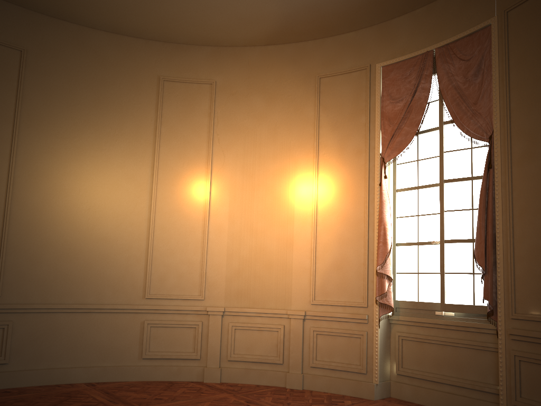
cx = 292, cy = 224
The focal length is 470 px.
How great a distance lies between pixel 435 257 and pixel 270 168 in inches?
89.3

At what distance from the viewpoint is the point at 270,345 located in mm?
5595

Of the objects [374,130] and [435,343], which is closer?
[435,343]

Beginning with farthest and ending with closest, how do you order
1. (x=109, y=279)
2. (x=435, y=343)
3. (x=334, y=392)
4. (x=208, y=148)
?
(x=208, y=148) → (x=109, y=279) → (x=334, y=392) → (x=435, y=343)

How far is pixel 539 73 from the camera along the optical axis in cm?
395

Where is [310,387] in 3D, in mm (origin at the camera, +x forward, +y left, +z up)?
(5348, -208, -1855)

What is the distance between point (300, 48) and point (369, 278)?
119 inches

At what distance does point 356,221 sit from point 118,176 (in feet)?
9.66

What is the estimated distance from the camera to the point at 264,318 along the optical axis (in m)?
5.65

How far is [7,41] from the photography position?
17.3 feet

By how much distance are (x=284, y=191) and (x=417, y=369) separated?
2547 millimetres

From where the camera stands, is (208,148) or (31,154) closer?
(31,154)

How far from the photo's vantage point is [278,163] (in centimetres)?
586

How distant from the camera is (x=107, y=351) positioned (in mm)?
5509

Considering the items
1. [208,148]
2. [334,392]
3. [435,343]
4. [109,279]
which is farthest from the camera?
[208,148]

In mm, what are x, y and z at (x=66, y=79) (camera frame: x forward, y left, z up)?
(5609, 2697, 1736)

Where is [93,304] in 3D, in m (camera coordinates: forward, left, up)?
(5.46, 2.32, -0.93)

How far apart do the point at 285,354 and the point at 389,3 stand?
412cm

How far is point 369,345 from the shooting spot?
5.11 m

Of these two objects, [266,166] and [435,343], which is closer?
[435,343]

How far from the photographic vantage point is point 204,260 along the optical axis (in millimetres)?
5804

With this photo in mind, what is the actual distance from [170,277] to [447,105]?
373cm

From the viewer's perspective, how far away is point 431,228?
5013mm
